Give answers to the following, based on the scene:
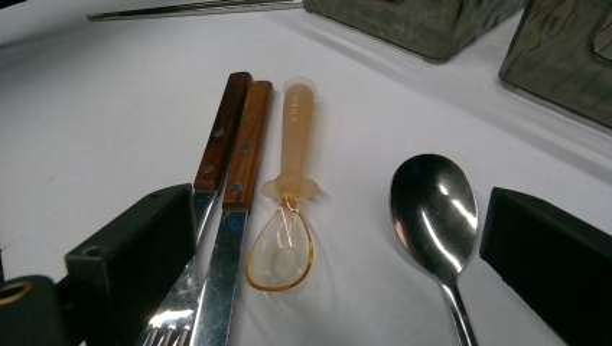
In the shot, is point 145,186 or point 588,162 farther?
point 145,186

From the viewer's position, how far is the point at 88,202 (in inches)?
6.83

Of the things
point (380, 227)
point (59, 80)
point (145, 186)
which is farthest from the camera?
point (59, 80)

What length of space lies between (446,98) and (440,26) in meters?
0.047

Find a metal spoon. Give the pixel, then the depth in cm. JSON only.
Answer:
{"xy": [432, 206], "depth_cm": 12.5}

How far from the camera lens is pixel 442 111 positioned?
177mm

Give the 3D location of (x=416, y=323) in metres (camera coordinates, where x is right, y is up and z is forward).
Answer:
(0.039, -0.053, 0.110)

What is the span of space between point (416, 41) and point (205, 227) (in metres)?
0.176

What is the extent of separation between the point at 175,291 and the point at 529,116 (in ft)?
0.630

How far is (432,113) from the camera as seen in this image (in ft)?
0.581

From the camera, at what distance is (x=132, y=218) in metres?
0.069

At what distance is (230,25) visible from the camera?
0.945 feet

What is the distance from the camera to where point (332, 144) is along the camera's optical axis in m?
0.173

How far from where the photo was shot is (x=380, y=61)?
21.6cm

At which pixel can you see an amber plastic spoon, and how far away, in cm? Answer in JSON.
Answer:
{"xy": [289, 179], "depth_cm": 14.9}

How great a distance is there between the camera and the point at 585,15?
0.137m

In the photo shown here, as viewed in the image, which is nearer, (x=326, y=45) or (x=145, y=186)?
(x=145, y=186)

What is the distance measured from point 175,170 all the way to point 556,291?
0.564 ft

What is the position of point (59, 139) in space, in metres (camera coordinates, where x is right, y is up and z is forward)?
(-0.171, 0.024, 0.216)
